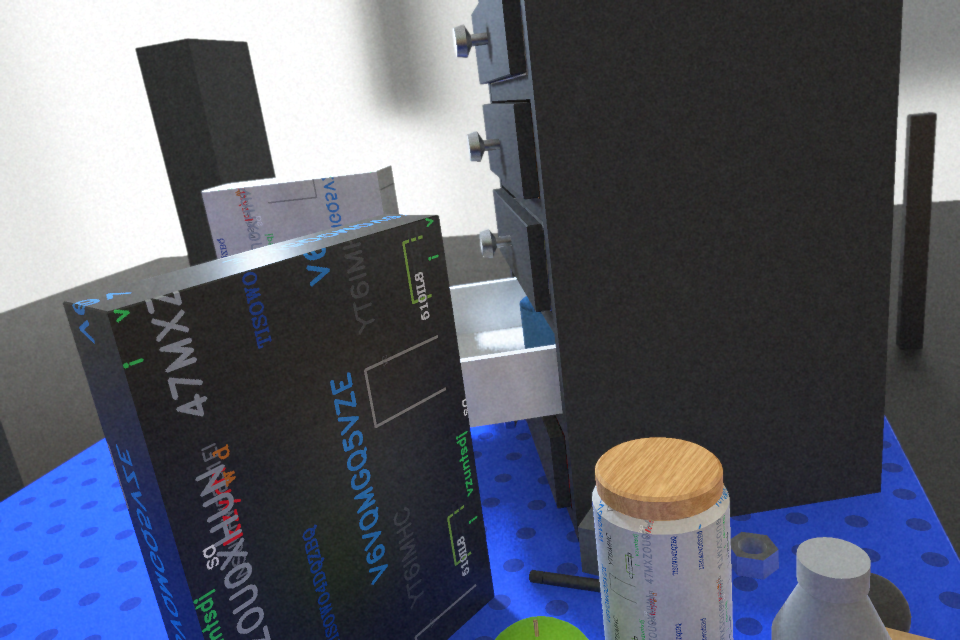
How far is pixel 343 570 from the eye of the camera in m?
0.429

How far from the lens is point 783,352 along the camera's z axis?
56.5 centimetres

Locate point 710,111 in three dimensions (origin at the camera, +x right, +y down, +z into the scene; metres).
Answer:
(0.163, -0.148, 0.506)

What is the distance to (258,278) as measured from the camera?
1.200 ft

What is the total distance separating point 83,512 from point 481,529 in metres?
0.485

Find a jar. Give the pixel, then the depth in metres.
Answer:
[663,542], 0.384 metres

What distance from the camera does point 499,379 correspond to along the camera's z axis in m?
0.580

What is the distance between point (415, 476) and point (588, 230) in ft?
0.705

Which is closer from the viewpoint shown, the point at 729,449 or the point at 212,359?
the point at 212,359

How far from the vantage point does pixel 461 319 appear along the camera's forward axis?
0.811m

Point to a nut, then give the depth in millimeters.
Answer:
(754, 555), 528 millimeters

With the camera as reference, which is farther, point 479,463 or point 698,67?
point 479,463

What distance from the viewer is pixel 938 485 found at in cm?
163.5

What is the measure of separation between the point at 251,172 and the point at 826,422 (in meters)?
3.066

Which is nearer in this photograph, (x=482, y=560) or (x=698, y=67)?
(x=698, y=67)

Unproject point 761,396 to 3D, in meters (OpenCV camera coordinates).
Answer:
(0.227, 0.062, 0.574)

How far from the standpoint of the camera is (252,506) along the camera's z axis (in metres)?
0.377

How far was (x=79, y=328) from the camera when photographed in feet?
1.122

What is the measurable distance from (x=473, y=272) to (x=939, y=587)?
12.323 ft
